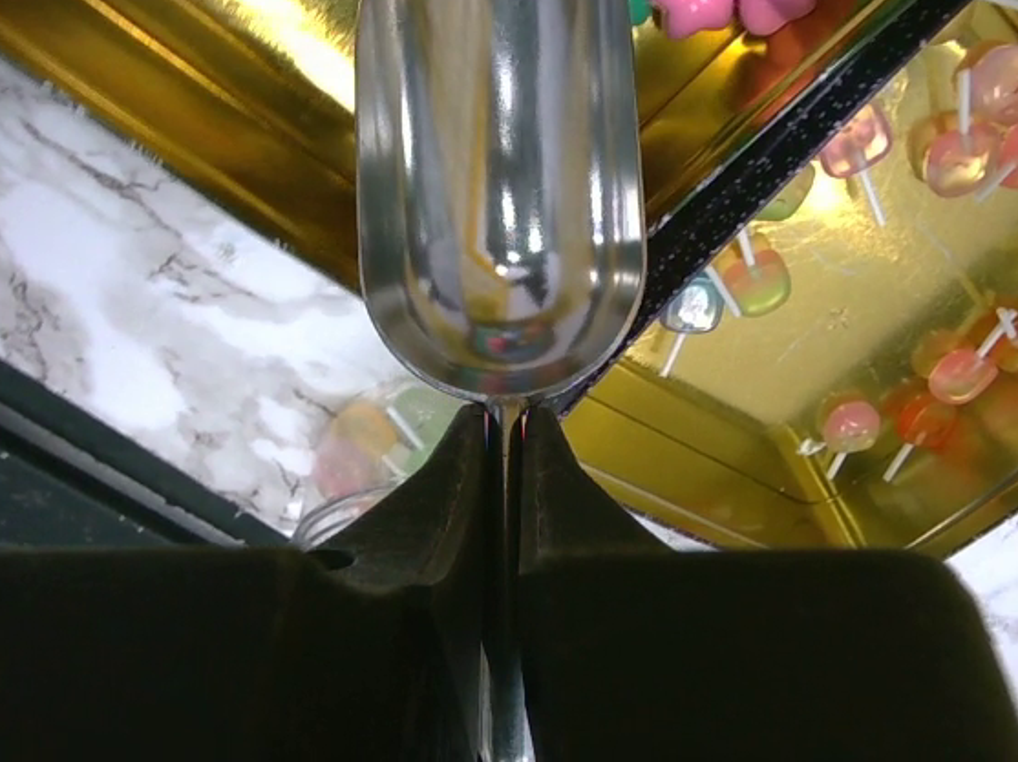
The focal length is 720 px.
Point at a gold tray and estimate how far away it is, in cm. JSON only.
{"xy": [189, 8], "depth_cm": 17.2}
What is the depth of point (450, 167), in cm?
14.7
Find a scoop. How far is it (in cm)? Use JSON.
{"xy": [501, 218], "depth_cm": 14.7}
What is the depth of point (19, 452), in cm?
26.0
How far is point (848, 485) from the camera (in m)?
0.303
